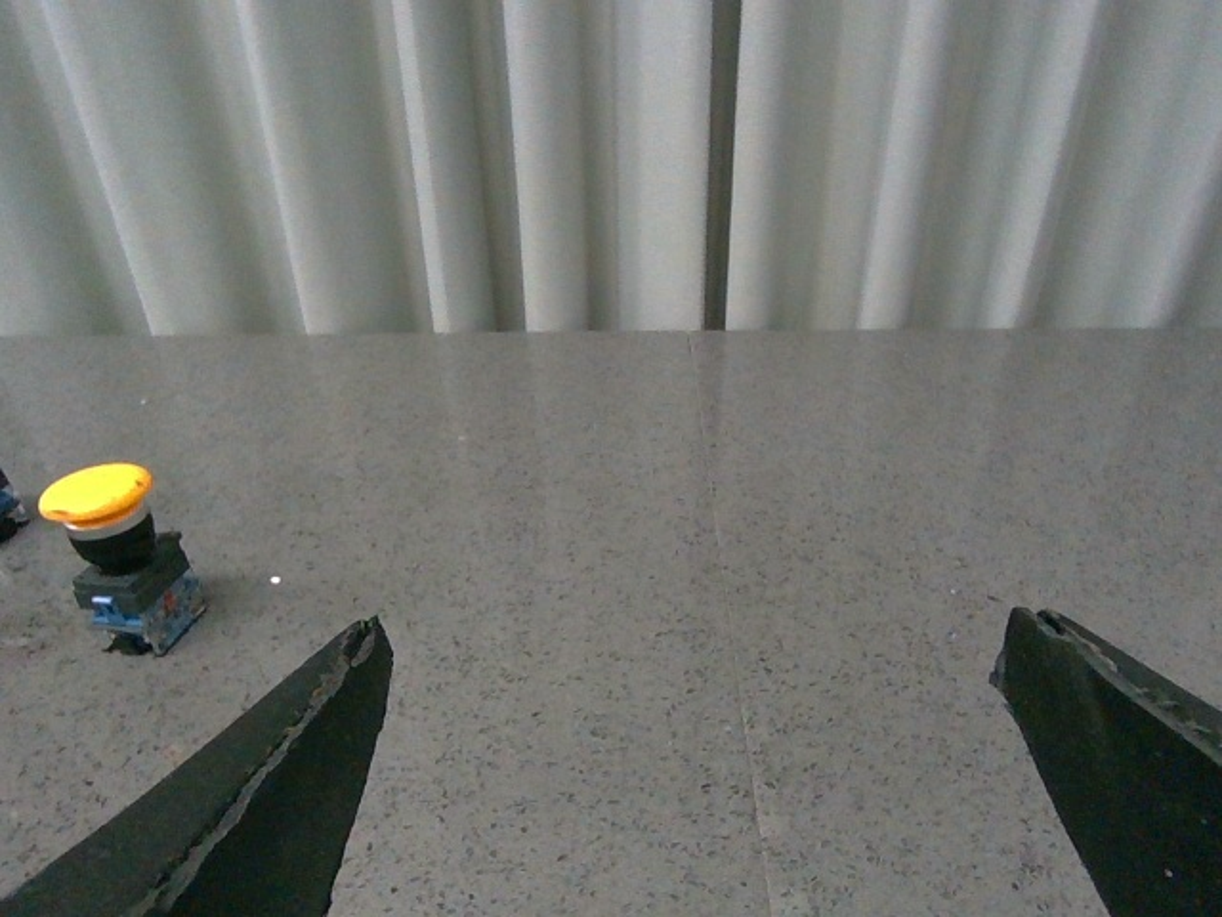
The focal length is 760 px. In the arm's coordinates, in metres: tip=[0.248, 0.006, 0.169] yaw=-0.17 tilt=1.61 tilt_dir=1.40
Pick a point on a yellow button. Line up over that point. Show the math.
Yellow button: pixel (111, 556)
Going straight down, the gripper lands: below the image
Error right in the image ≈ -0.212 m
Error up in the image ≈ 0.173 m
Image right, in the arm's axes = (cos(yaw), sin(yaw)) = (cos(-0.17), sin(-0.17)) = (0.986, -0.169)
Image up, in the arm's axes = (-sin(yaw), cos(yaw)) = (0.169, 0.986)
Move = error right × image right + error up × image up = -0.212 × (0.986, -0.169) + 0.173 × (0.169, 0.986) = (-0.180, 0.206) m
Target = tip + move = (0.248, 0.006) + (-0.180, 0.206) = (0.068, 0.212) m
Distance to move = √((-0.180)² + 0.206²) = 0.274 m
Lined up before moving (within 0.02 m)? 0.274 ≥ 0.02, so no
